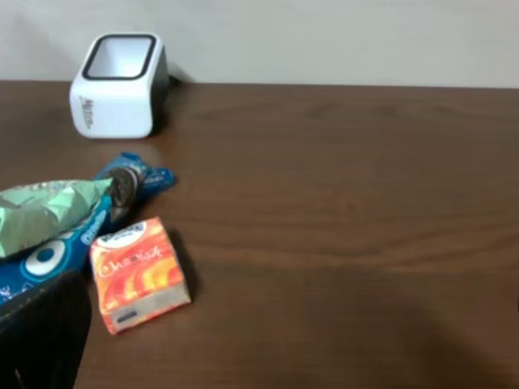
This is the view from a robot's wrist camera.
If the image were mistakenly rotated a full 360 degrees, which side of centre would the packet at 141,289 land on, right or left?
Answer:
Left.
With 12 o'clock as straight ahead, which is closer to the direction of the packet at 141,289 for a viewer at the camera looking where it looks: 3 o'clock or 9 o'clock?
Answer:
9 o'clock.
